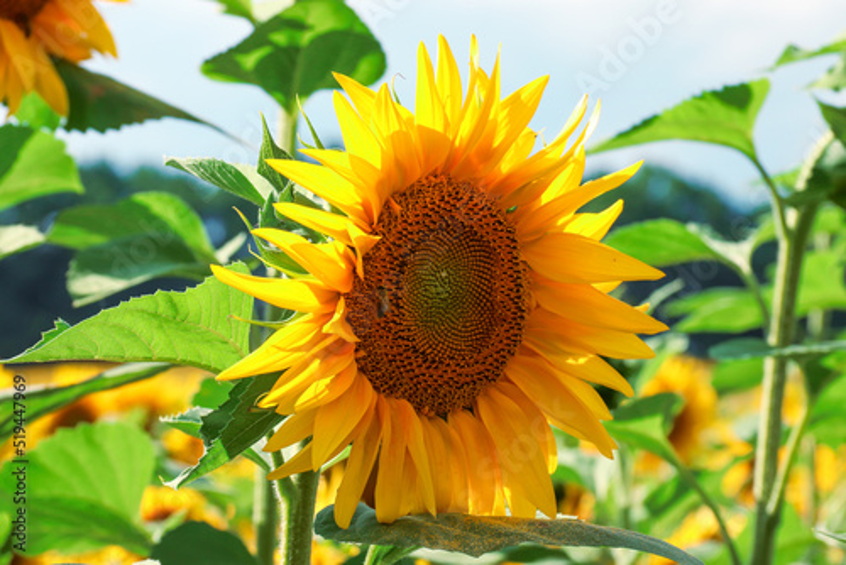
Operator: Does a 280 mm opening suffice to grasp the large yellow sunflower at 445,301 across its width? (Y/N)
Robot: Y
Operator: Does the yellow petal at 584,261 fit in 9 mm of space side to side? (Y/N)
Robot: N
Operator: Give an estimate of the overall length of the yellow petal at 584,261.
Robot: 68 mm
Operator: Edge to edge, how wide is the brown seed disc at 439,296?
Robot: 113 mm
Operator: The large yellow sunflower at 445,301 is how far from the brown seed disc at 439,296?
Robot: 5 mm
